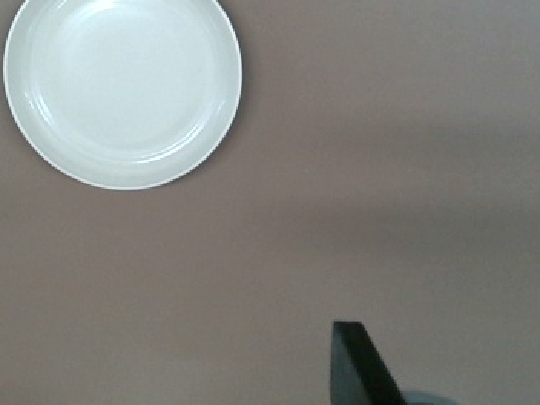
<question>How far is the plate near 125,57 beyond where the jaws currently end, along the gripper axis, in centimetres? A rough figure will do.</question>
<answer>Approximately 36 centimetres.</answer>
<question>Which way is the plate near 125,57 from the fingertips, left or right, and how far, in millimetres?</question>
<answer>I'd say 52 millimetres left.</answer>
